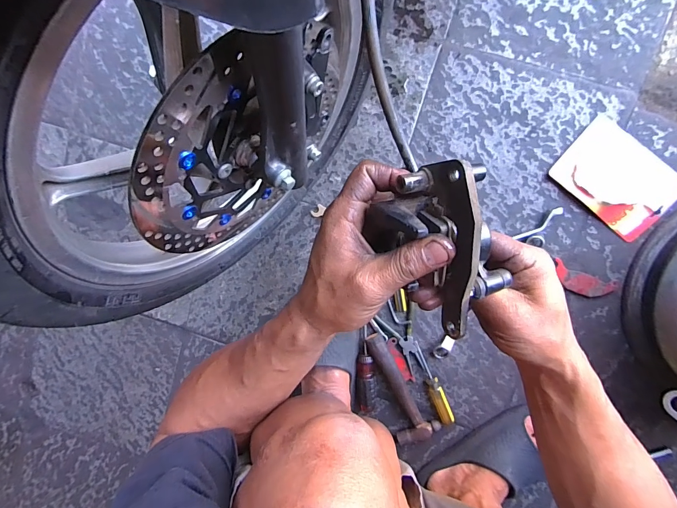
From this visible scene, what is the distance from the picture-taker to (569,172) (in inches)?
21.03

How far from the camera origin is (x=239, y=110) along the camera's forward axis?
29.0 centimetres

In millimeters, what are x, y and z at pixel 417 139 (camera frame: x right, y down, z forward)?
(128, -184, 566)

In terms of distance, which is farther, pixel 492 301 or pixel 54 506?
pixel 54 506

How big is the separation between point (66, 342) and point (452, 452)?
0.76 m

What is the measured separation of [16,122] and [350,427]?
27.1 cm

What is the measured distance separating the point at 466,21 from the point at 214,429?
63.6 cm

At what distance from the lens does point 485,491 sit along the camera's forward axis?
540 millimetres

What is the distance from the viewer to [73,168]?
10.24 inches

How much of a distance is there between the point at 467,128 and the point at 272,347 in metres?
0.47

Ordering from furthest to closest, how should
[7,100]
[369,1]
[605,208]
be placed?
[605,208]
[369,1]
[7,100]

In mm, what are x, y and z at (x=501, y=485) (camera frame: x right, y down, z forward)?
(254, 362, 544)

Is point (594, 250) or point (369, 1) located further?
point (594, 250)

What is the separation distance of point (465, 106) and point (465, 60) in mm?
68

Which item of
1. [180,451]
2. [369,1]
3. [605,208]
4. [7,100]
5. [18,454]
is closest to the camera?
[7,100]

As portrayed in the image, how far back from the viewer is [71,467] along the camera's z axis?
73.4 centimetres

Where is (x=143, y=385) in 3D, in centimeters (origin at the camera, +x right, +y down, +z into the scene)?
(-38.1, 25.6, 68.7)

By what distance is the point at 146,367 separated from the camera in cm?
68.3

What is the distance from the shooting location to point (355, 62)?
1.410 ft

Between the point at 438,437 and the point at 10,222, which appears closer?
the point at 10,222

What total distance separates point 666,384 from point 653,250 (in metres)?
0.21

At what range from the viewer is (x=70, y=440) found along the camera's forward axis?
28.60 inches

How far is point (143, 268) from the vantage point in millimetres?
381
